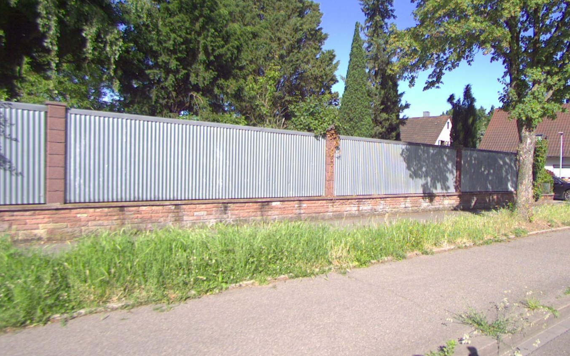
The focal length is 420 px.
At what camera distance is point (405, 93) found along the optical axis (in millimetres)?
13102

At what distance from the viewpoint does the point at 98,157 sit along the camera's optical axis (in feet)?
25.5

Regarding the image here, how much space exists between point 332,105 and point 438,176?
5002 mm

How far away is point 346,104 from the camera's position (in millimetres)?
12397

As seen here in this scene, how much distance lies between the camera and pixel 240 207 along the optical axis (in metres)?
9.43

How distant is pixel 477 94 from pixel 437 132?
93.5ft

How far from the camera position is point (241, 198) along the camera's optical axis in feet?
30.9

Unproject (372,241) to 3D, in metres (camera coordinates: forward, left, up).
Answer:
(6.78, -1.44, -1.00)

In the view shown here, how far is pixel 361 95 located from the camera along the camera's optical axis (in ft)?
40.5

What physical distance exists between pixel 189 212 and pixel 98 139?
2137 mm

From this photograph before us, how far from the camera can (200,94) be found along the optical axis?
10.4 metres

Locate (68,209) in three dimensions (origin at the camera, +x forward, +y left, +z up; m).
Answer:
(7.51, 3.67, -0.52)

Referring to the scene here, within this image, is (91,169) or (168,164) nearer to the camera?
(91,169)

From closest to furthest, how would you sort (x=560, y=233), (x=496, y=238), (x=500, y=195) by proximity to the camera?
1. (x=496, y=238)
2. (x=560, y=233)
3. (x=500, y=195)

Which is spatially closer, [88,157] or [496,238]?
[88,157]

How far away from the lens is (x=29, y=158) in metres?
7.21

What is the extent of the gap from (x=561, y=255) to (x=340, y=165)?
555 centimetres

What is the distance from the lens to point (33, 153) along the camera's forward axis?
7.22 m

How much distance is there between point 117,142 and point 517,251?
7481mm

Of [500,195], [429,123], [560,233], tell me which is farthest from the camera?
[429,123]

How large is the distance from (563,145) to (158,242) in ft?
121

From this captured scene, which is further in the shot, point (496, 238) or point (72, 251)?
point (496, 238)

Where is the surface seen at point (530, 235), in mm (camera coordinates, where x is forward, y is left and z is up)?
(8878, -5461, -1234)
